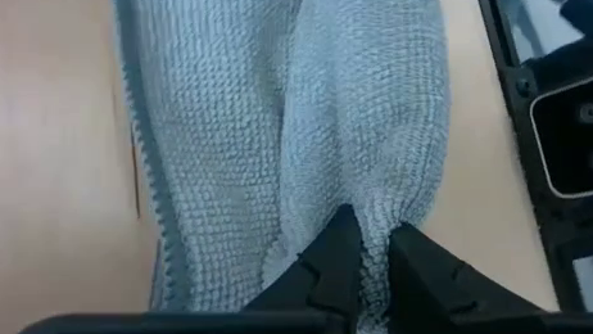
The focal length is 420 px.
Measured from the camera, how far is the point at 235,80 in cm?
11.4

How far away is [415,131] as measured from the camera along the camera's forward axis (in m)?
0.103

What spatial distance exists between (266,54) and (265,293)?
76mm

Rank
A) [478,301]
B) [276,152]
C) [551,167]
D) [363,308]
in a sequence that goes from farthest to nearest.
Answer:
[551,167], [276,152], [363,308], [478,301]

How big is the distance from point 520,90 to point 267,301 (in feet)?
0.491

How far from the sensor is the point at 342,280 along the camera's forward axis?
0.223 ft

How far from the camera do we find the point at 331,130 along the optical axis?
110mm

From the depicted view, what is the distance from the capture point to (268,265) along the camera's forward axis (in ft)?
0.362

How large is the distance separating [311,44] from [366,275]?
2.65 inches

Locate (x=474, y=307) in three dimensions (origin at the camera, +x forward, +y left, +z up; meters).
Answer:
(0.058, -0.025, -0.020)

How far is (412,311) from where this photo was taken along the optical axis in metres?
0.070

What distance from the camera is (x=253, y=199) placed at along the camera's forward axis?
112mm

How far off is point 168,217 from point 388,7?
0.080 metres

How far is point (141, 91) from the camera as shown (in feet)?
0.340

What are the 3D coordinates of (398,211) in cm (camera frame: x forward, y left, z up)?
(9.4, -2.4, -1.0)

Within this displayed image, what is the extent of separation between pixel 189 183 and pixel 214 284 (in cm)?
2.5

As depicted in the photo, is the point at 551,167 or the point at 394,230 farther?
the point at 551,167

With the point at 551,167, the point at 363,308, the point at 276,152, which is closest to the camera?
the point at 363,308

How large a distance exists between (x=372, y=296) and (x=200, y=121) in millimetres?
61

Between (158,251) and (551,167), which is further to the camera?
(551,167)

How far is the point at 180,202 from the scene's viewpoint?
0.102 meters

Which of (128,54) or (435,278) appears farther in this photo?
(128,54)

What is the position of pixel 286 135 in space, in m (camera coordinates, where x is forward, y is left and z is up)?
(0.115, 0.002, 0.009)
